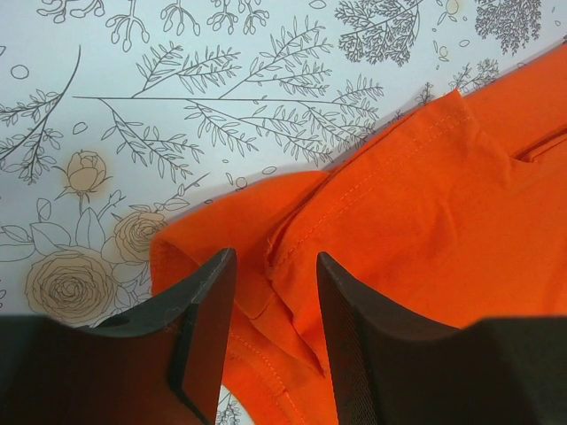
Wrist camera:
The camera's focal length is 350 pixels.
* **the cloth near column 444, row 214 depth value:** 8.7in.
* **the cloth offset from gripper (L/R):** Right by 4.3in.
